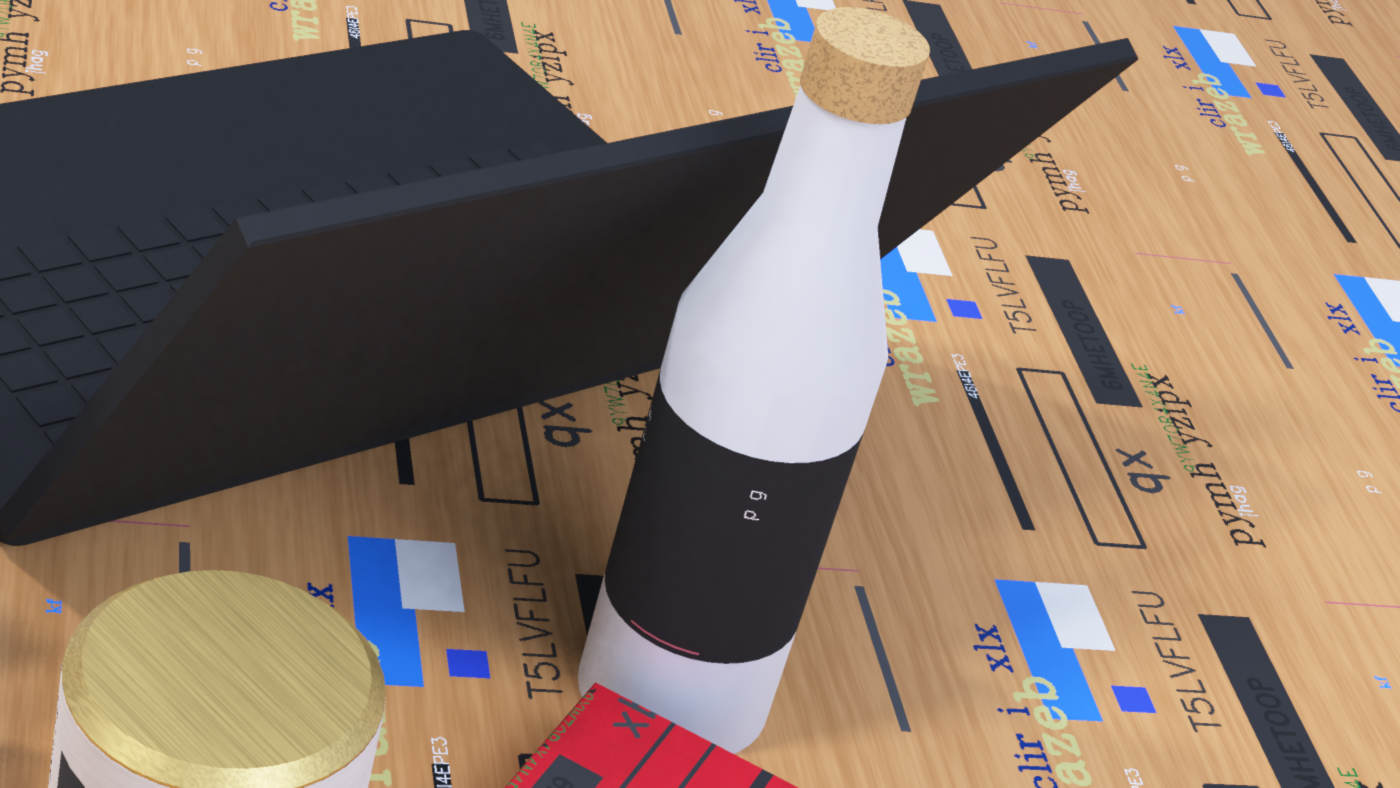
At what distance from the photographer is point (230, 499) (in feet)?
2.58

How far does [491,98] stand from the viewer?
1.01 m

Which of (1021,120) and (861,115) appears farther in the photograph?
(1021,120)

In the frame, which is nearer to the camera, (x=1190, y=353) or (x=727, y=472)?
(x=727, y=472)

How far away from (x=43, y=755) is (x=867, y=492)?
31.1 cm

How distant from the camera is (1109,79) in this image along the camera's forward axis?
0.79 metres

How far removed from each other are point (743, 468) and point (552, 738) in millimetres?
96

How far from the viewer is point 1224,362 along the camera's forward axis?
1.00 metres

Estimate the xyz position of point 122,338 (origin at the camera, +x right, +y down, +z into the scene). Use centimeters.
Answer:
(-19.2, -1.8, 82.0)

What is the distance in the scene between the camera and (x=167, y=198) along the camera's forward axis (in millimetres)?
894

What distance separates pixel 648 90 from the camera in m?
1.07

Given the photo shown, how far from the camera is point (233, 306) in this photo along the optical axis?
0.62 metres

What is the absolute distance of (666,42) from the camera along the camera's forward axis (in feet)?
3.64

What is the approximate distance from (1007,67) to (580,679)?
227 mm

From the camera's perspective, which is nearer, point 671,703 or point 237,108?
point 671,703

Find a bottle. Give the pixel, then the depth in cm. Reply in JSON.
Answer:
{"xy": [761, 405], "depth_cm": 66.3}

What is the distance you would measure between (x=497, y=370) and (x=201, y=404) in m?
0.13

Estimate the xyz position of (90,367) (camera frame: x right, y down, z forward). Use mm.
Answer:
(-198, -9, 803)
